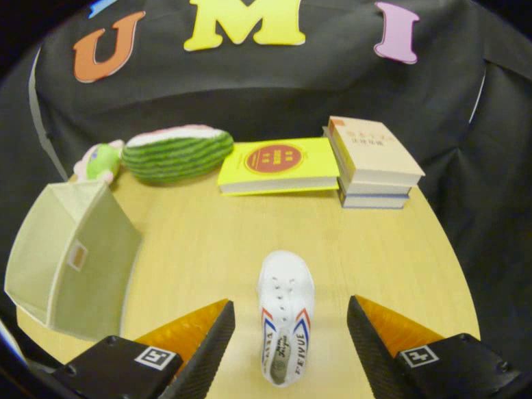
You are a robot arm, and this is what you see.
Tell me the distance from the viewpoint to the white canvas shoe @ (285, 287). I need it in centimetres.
30.6

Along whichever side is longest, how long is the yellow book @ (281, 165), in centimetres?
27.5

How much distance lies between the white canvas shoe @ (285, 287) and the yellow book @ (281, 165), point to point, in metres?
0.320

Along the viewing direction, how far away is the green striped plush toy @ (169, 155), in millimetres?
435

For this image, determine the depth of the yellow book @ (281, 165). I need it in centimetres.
50.1

